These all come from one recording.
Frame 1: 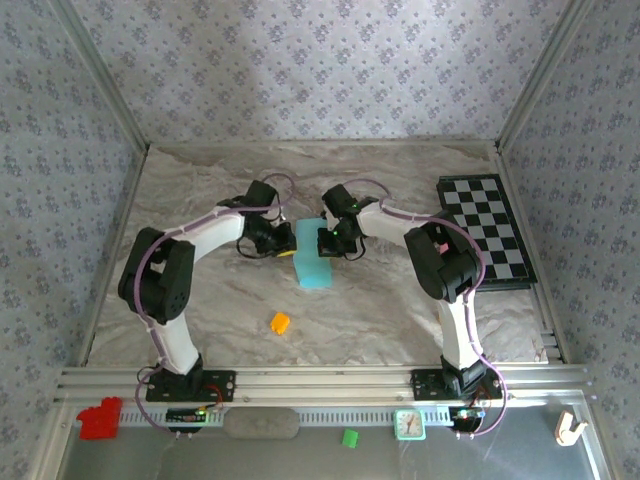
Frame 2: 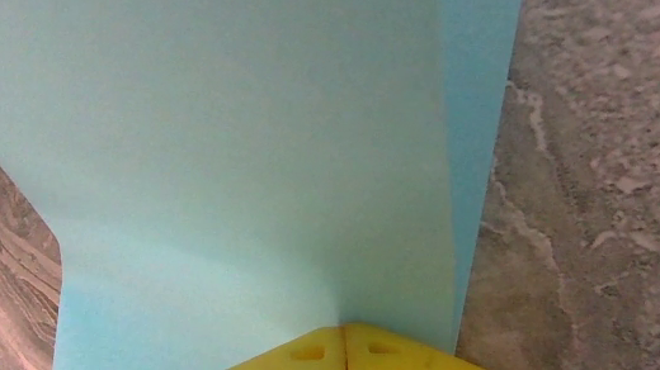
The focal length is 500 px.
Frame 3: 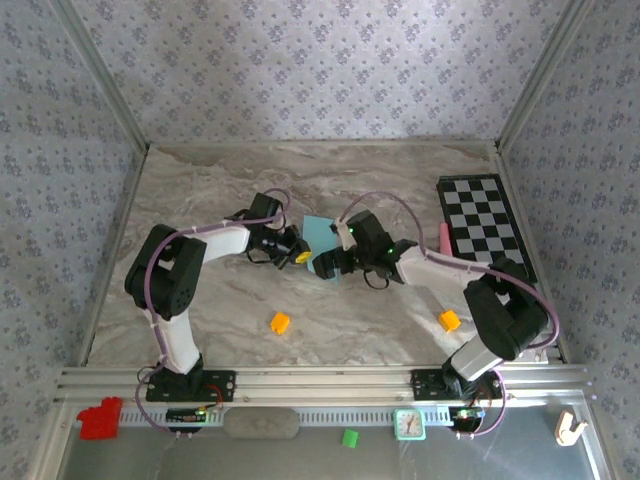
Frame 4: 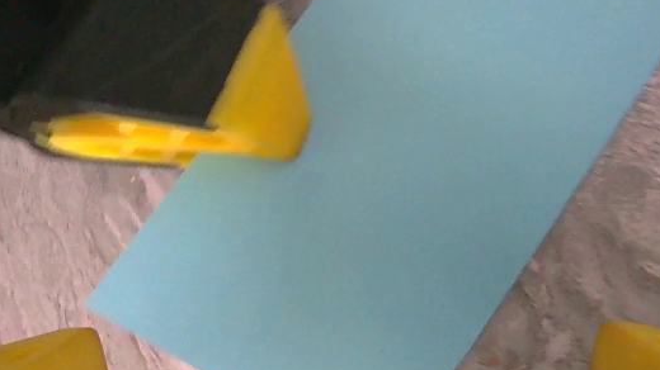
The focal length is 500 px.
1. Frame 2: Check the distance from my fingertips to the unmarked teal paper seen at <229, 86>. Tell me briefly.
Looks like 0.053 m.
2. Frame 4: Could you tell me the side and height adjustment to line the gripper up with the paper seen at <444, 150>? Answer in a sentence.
You'd go 0.031 m right and 0.009 m up.
